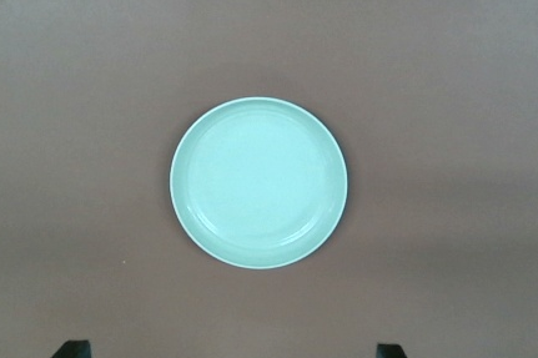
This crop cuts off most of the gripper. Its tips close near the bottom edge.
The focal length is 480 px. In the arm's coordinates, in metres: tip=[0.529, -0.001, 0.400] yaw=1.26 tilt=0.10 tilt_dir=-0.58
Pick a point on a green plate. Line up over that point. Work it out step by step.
Green plate: at (257, 171)
Going straight down, the gripper lands at: (266, 158)
Offset right in the picture ≈ -0.010 m
Offset up in the picture ≈ -0.015 m
Picture right, in the arm's axes = (cos(yaw), sin(yaw)) = (cos(1.26), sin(1.26)) = (0.306, 0.952)
Picture up, in the arm's axes = (-sin(yaw), cos(yaw)) = (-0.952, 0.306)
Move = offset right × picture right + offset up × picture up = -0.010 × (0.306, 0.952) + (-0.015) × (-0.952, 0.306) = (0.011, -0.014) m
New position = tip + move = (0.529, -0.001) + (0.011, -0.014) = (0.540, -0.015) m
Distance to move = √(0.011² + (-0.014)²) = 0.018 m
Lined up before the move (within 0.02 m)? 0.018 < 0.02, so yes
